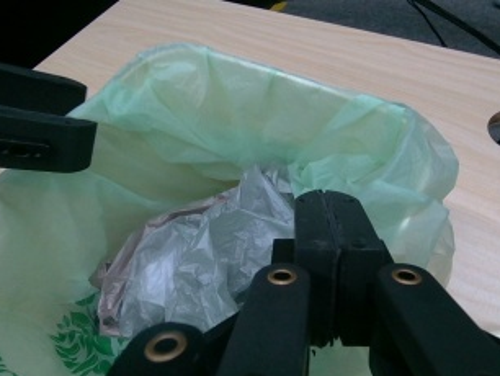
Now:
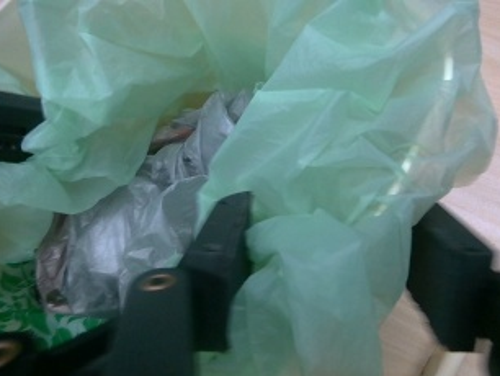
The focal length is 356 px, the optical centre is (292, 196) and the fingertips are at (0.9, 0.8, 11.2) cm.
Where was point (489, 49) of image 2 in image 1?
[465, 139]
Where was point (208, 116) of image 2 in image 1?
[247, 178]
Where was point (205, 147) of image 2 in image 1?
[243, 199]
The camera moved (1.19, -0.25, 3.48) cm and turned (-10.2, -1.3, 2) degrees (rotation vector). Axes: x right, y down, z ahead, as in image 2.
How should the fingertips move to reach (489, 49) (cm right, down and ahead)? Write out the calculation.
In image 1: (465, 139)
Lens distortion: small
Without the rotation = (465, 139) rotated by (10.2, 1.3, -2) degrees = (480, 64)
Shift in y = 64 - 49 = 15 px
Pixels from centre = 64 - 196 = -132 px
Depth = (focal length · move down - pixels from centre · move ahead) / shift = (356 · (-0.25) - (-132) · 3.48) / 15 = (-89 - (-459.36)) / 15 = 370.36 / 15 = 24.7 cm
Right of the camera ≈ 13.8 cm
Down from the camera ≈ -10.3 cm
Offset = (right, down, depth) - fingertips = (13.8, -10.3, 24.7) - (0.9, 0.8, 11.2) = (12.9, -11.1, 13.5) cm
Between the fingers? no
